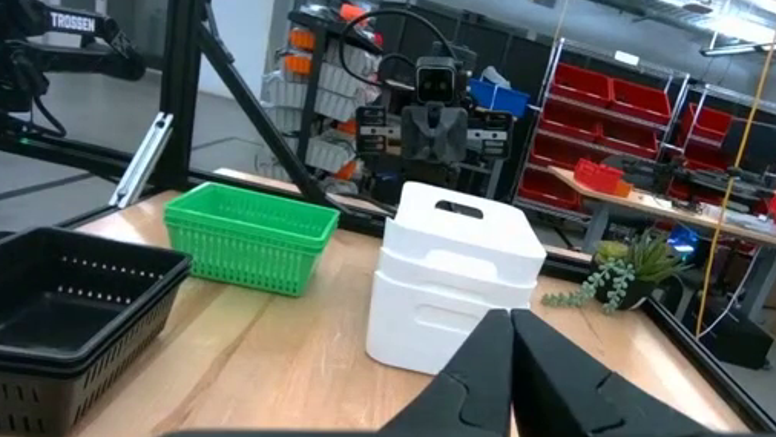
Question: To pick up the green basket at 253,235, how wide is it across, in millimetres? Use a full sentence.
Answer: The span of the green basket at 253,235 from edge to edge is 142 millimetres.

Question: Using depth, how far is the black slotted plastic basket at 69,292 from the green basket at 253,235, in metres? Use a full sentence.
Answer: The real-world distance between the black slotted plastic basket at 69,292 and the green basket at 253,235 is approximately 0.143 metres.

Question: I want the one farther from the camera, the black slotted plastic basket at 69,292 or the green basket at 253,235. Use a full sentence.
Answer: Seen from the camera, of the black slotted plastic basket at 69,292 and the green basket at 253,235 the further one is the green basket.

